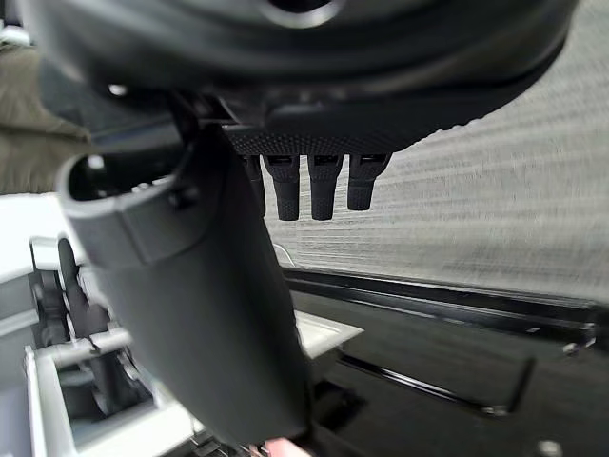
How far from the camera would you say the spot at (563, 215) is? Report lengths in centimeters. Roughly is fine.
Its depth is about 47cm.
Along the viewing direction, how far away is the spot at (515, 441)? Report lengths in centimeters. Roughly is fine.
I'd say 14cm.
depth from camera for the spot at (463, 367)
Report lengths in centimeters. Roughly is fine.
The depth is 19cm.
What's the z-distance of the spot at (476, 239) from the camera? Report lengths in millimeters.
The depth is 574mm.
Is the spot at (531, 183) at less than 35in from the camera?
yes
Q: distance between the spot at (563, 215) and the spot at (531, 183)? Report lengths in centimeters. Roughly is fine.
The distance is about 7cm.
